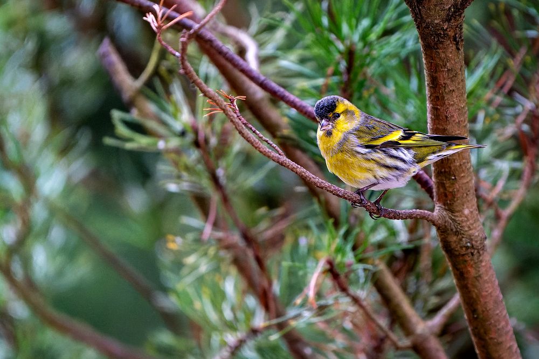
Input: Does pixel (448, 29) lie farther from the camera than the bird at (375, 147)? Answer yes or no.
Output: no
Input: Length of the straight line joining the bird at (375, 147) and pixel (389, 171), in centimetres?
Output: 4.6 centimetres
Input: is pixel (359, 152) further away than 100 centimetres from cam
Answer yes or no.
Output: no
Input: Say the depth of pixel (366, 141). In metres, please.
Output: 0.621 metres
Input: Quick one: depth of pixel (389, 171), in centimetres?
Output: 57.8 centimetres
